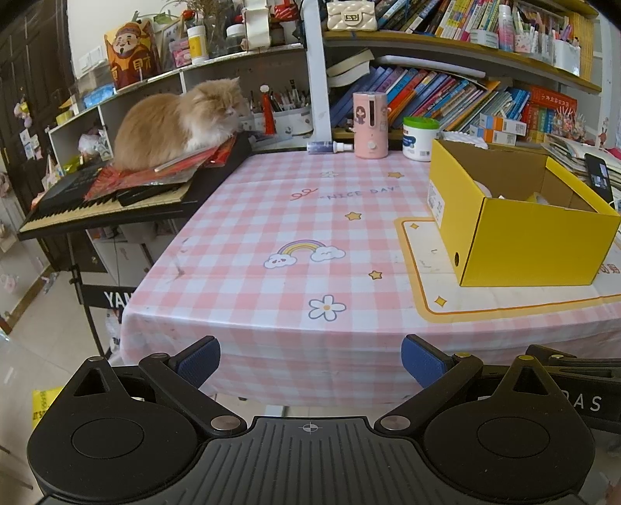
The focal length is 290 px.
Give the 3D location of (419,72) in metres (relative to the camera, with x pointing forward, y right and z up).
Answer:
(0.623, 0.293, 0.534)

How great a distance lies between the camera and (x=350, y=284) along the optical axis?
326mm

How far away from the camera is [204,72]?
75.1 cm

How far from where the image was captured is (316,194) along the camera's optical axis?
0.513 m

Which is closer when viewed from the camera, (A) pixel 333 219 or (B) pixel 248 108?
(A) pixel 333 219

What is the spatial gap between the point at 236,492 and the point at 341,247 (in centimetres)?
35.4

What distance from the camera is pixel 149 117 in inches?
22.87

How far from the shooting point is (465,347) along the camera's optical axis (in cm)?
26.6

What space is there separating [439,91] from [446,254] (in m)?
0.583

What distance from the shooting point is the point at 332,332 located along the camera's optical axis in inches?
10.99

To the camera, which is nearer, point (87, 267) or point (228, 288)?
point (228, 288)

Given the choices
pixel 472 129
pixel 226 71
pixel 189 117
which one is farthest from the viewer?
pixel 226 71

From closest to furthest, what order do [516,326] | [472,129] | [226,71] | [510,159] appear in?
[516,326] → [510,159] → [472,129] → [226,71]

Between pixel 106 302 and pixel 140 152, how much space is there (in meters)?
0.699

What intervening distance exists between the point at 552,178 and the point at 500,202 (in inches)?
10.88

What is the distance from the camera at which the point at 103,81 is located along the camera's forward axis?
715mm

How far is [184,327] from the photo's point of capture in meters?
0.310

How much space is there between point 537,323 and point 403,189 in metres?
0.342

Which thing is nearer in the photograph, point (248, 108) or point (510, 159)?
point (510, 159)

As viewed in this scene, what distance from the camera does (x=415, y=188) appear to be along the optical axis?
50.7 cm

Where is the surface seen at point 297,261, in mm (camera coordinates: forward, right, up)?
(367, -18, 8)

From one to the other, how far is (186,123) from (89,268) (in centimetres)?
166.5

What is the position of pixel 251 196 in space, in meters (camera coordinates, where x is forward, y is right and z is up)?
(0.532, -0.116, 0.136)
